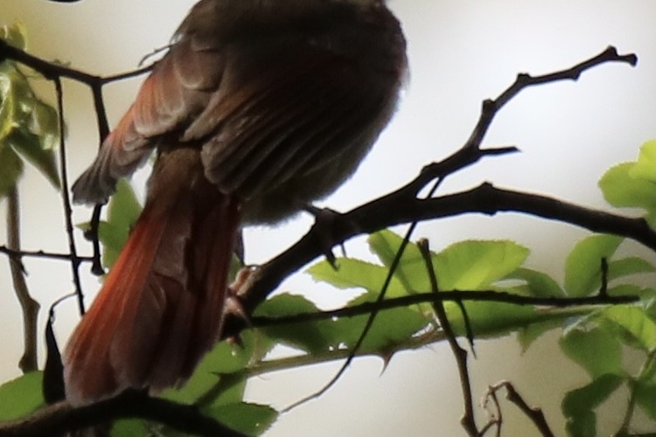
Check the length of the thin twig located at (445, 297).
~118 mm.
Quick one: depth of the female northern cardinal?
~686 mm.
